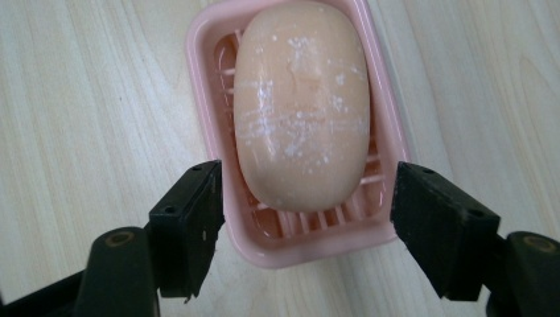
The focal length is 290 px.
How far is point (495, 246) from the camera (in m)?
0.065
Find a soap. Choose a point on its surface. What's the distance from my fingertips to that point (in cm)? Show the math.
Where the fingertips would meet: at (302, 180), depth ~ 11.2 cm
Soap: at (303, 105), depth ~ 10.8 cm
Forward = object depth - fingertip depth = 10.8 - 11.2 = -0.4 cm
Right of the fingertips ~ 0.0 cm
Down from the fingertips ~ -2.9 cm
Total distance = sqrt(forward**2 + right**2 + down**2) = sqrt((-0.4)**2 + 0.0**2 + (-2.9)**2) = 2.9 cm
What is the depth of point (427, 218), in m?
0.077
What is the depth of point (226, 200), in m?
0.121
